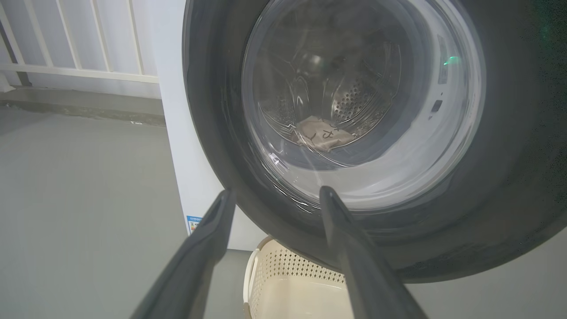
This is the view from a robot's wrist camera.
Operator: Which is more close to camera, the surface at 297,275 or the surface at 339,179?
[1] the surface at 339,179
[2] the surface at 297,275
Robot: [1] the surface at 339,179
Operator: Which one is less deep in the scene, the surface at 93,294 or the surface at 416,15?
[1] the surface at 93,294
[2] the surface at 416,15
Robot: [2] the surface at 416,15
Operator: Distance of the surface at 339,168 from the lens?
[1] 27.5 cm
[2] 47.5 cm
Robot: [2] 47.5 cm
Operator: I want to know how far the surface at 87,270 is from the camera.
[1] 13.0 cm
[2] 26.3 cm
[3] 6.5 cm
[4] 53.0 cm
Robot: [4] 53.0 cm
